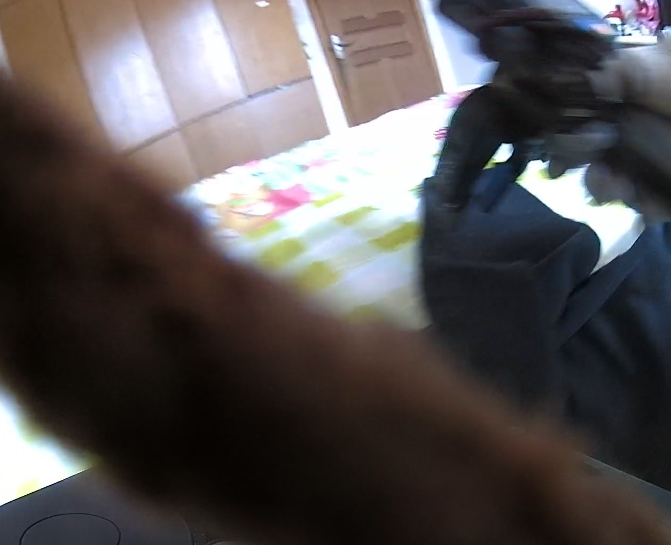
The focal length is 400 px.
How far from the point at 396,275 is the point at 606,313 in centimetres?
18.4

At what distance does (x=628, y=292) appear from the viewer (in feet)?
0.770

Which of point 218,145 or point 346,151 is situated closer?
point 346,151

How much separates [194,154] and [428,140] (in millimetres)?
1795

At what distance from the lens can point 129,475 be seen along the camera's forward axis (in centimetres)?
5.9

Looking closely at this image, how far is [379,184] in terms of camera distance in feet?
2.018

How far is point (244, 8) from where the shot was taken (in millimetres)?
1966

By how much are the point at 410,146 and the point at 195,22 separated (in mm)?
1920

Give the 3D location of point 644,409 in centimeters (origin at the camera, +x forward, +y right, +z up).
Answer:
(15.8, 16.6, -6.9)

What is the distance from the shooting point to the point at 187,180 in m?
2.233

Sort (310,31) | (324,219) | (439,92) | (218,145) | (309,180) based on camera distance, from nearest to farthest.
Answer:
(324,219), (309,180), (218,145), (310,31), (439,92)

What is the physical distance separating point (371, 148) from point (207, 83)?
5.549ft

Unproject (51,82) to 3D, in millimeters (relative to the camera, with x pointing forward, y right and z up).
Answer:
(1720, -1676, 1166)

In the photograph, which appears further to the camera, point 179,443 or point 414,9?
point 414,9

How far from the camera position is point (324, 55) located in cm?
273.3

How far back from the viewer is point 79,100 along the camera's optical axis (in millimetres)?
1832

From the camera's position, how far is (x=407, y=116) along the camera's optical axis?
112.0 cm

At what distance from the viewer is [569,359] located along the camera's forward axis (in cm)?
21.0

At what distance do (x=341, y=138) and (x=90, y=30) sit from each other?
188.6 centimetres

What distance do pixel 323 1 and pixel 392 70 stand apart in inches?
31.76

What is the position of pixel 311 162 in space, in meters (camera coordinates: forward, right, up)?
(0.925, -0.057, 0.261)

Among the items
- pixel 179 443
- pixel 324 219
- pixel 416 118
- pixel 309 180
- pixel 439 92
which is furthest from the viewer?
pixel 439 92

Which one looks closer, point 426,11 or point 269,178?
point 269,178
